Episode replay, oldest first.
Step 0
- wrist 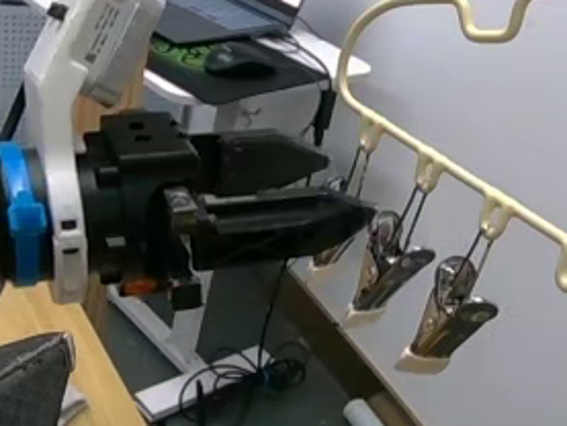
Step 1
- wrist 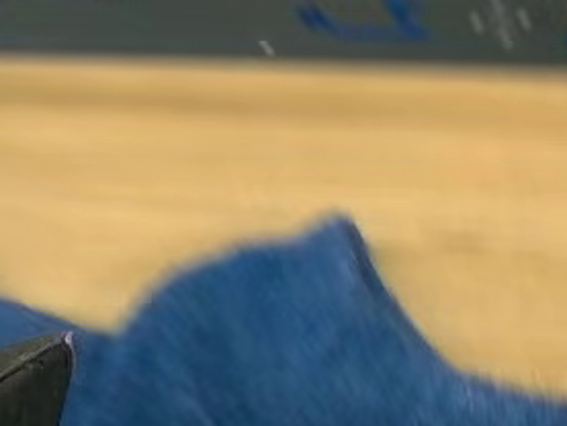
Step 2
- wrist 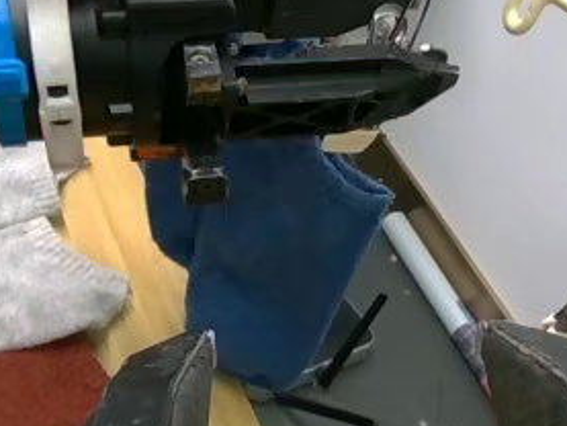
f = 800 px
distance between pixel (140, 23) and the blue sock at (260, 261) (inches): 6.0
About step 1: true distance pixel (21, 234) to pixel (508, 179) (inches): 4.6
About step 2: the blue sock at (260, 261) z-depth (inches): 13.7
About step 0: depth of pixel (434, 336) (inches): 12.7
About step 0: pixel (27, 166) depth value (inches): 10.9
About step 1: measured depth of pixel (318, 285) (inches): 6.8
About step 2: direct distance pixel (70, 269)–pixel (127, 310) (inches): 1.5
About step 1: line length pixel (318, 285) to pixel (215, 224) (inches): 1.2
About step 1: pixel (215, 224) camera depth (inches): 7.3
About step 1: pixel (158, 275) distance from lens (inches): 7.0
